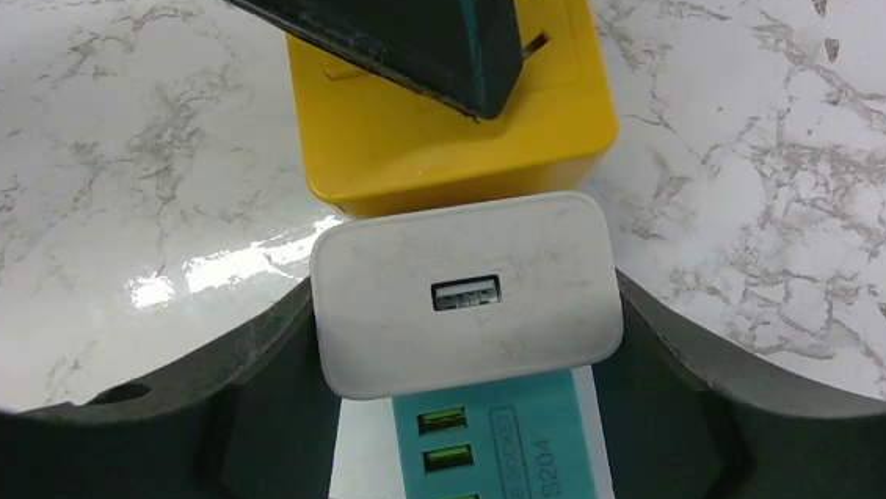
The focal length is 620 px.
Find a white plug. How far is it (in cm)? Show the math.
Location: (458, 295)
Endpoints: (316, 317), (613, 272)
Size in the image = √((613 - 316)² + (317 - 272)²) = 300 px
Real size ≈ 5.4 cm
Depth = focal length × real size / size in the image = 620 × 5.4 / 300 = 11.2 cm
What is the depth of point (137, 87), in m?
0.209
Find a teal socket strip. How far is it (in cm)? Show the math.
Location: (501, 491)
Endpoints: (407, 496), (589, 466)
Size in the image = √((589 - 407)² + (496 - 466)²) = 184 px
Real size ≈ 4.7 cm
Depth = focal length × real size / size in the image = 620 × 4.7 / 184 = 15.8 cm
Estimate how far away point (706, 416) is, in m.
0.069
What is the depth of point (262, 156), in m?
0.204
